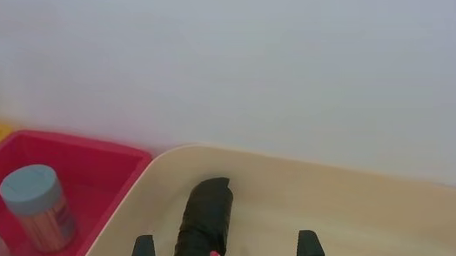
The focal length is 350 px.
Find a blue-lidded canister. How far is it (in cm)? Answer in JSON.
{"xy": [30, 190], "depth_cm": 30.8}
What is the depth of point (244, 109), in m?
0.34
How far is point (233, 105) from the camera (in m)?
0.34
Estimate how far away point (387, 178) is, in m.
0.33
